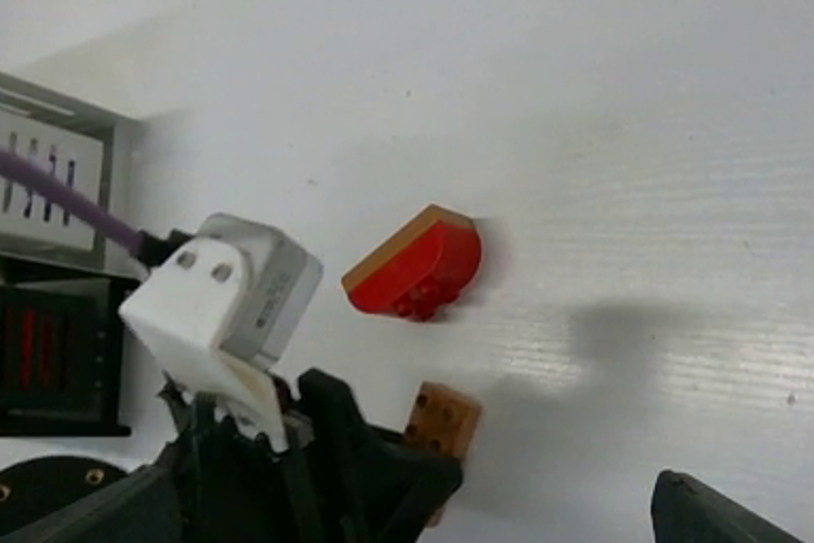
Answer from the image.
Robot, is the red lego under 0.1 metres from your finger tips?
No.
